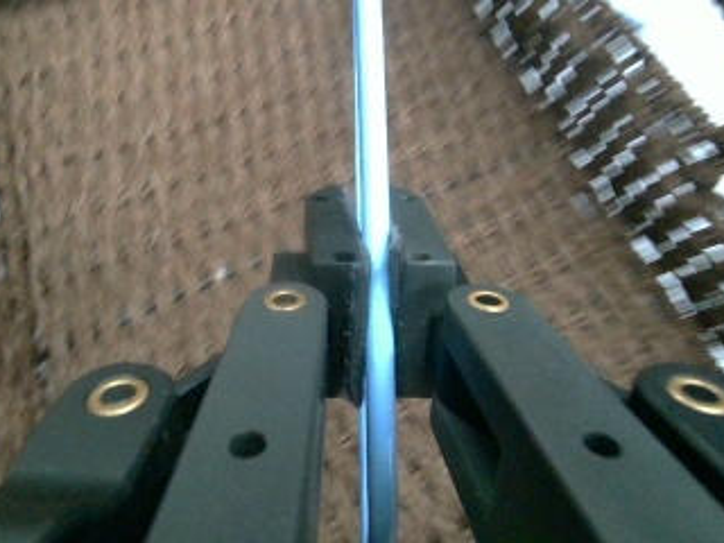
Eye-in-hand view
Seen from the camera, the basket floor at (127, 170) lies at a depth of 20 centimeters.
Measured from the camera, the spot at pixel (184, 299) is 19 centimeters away.
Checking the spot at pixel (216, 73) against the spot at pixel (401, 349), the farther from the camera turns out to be the spot at pixel (216, 73).
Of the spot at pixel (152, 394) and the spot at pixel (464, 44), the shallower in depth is the spot at pixel (152, 394).
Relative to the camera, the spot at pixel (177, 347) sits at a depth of 18 centimeters.
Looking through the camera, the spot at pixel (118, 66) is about 22 centimeters away.
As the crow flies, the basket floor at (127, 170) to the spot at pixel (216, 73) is 6 centimeters.
